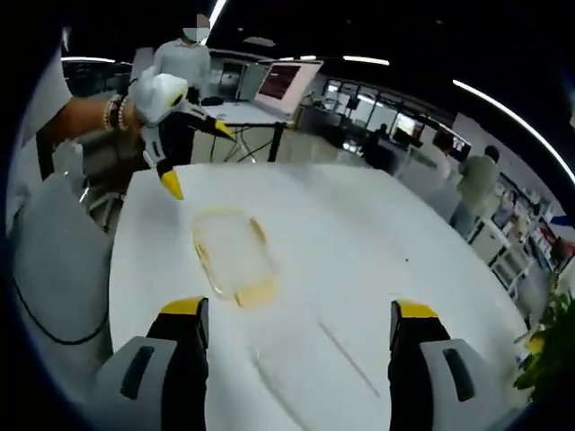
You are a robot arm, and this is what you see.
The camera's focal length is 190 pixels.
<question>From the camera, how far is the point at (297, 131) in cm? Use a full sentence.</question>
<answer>The point at (297, 131) is at a depth of 497.7 centimeters.</answer>
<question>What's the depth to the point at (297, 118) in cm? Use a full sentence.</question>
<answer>The z-distance from the camera to the point at (297, 118) is 492.5 centimeters.</answer>
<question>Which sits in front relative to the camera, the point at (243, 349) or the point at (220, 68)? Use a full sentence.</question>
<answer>Comparing the point at (243, 349) and the point at (220, 68), the smaller distance from the camera belongs to the point at (243, 349).</answer>
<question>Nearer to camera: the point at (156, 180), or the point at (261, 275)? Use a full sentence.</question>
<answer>In the depth comparison of the point at (156, 180) and the point at (261, 275), the closer one is the point at (261, 275).</answer>
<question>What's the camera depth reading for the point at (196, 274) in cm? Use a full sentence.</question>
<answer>The point at (196, 274) sits 24.5 centimeters from the camera.</answer>
